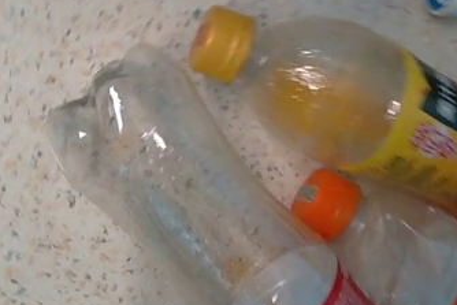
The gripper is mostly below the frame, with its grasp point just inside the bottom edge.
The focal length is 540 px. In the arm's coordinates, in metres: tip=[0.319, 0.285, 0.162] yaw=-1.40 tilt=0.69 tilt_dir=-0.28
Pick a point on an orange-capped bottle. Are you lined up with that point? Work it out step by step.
Orange-capped bottle: pixel (401, 249)
Where the gripper would land if lowered straight down: (89, 228)
Gap right in the image ≈ 0.127 m
Gap up in the image ≈ -0.011 m
Image right, in the arm's axes = (cos(yaw), sin(yaw)) = (cos(-1.40), sin(-1.40)) = (0.170, -0.985)
Image up, in the arm's axes = (-sin(yaw), cos(yaw)) = (0.985, 0.170)
Move = gap right × image right + gap up × image up = 0.127 × (0.170, -0.985) + (-0.011) × (0.985, 0.170) = (0.011, -0.127) m
Target = tip + move = (0.319, 0.285) + (0.011, -0.127) = (0.330, 0.158) m
Length of the move = √(0.011² + (-0.127)²) = 0.127 m
Lined up (within 0.02 m)? 0.127 ≥ 0.02, so no
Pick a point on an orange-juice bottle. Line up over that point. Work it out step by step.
Orange-juice bottle: pixel (401, 114)
Where the gripper would land if lowered straight down: (89, 228)
Gap right in the image ≈ 0.115 m
Gap up in the image ≈ 0.046 m
Image right, in the arm's axes = (cos(yaw), sin(yaw)) = (cos(-1.40), sin(-1.40)) = (0.170, -0.985)
Image up, in the arm's axes = (-sin(yaw), cos(yaw)) = (0.985, 0.170)
Move = gap right × image right + gap up × image up = 0.115 × (0.170, -0.985) + 0.046 × (0.985, 0.170) = (0.065, -0.105) m
Target = tip + move = (0.319, 0.285) + (0.065, -0.105) = (0.384, 0.180) m
Length of the move = √(0.065² + (-0.105)²) = 0.123 m
Lined up to begin with (within 0.02 m)? 0.123 ≥ 0.02, so no
